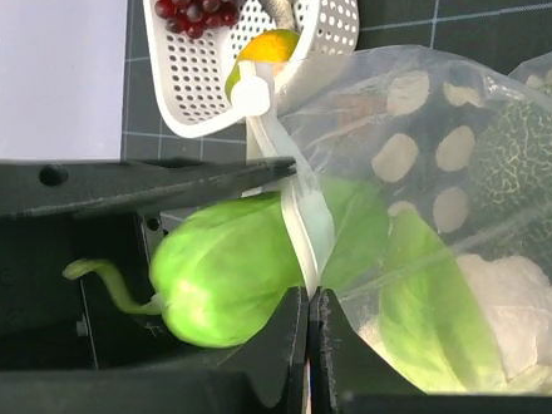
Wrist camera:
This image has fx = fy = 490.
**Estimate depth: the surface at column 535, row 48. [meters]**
0.334 meters

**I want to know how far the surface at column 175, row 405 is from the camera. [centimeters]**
3.3 centimeters

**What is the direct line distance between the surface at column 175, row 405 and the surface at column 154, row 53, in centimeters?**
55.4 centimeters

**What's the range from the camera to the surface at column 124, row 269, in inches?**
8.0 inches

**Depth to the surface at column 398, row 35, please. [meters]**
0.418 meters

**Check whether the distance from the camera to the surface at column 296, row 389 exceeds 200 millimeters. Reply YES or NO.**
NO

